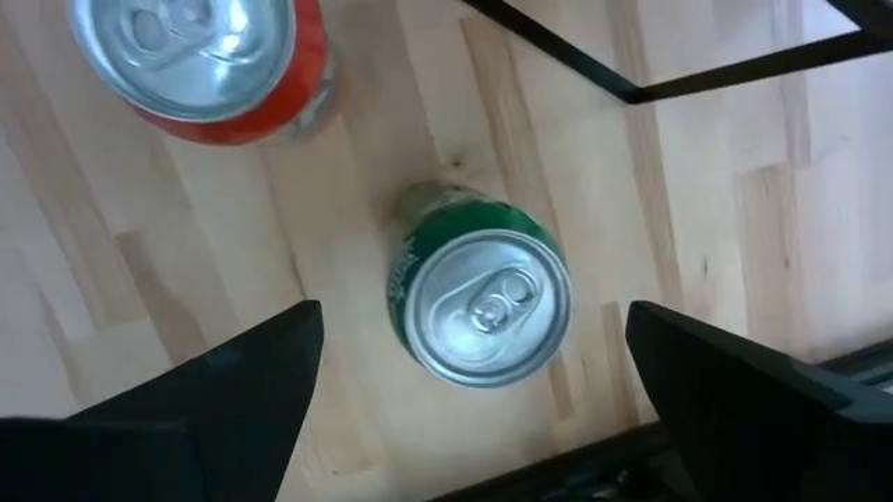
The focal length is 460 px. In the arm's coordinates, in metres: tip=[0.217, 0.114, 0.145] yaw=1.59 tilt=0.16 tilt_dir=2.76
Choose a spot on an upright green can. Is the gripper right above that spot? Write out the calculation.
Upright green can: at (480, 303)
Going straight down, the gripper lands at: (471, 283)
Gap right in the image ≈ 0.003 m
Gap up in the image ≈ -0.007 m
Image right, in the arm's axes = (cos(yaw), sin(yaw)) = (cos(1.59), sin(1.59)) = (-0.019, 1.000)
Image up, in the arm's axes = (-sin(yaw), cos(yaw)) = (-1.000, -0.019)
Move = gap right · image right + gap up · image up = 0.003 · (-0.019, 1.000) + (-0.007) · (-1.000, -0.019) = (0.007, 0.003) m
New position = tip + move = (0.217, 0.114) + (0.007, 0.003) = (0.224, 0.117) m
Length of the move = √(0.007² + 0.003²) = 0.008 m
Lined up (within 0.02 m)? 0.008 < 0.02, so yes
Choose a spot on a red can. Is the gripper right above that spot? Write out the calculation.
Red can: at (209, 63)
Going straight down, the gripper lands at: (471, 283)
Gap right in the image ≈ -0.072 m
Gap up in the image ≈ 0.063 m
Image right, in the arm's axes = (cos(yaw), sin(yaw)) = (cos(1.59), sin(1.59)) = (-0.019, 1.000)
Image up, in the arm's axes = (-sin(yaw), cos(yaw)) = (-1.000, -0.019)
Move = gap right · image right + gap up · image up = -0.072 · (-0.019, 1.000) + 0.063 · (-1.000, -0.019) = (-0.062, -0.073) m
New position = tip + move = (0.217, 0.114) + (-0.062, -0.073) = (0.155, 0.041) m
Length of the move = √((-0.062)² + (-0.073)²) = 0.096 m
Lined up (within 0.02 m)? 0.096 ≥ 0.02, so no
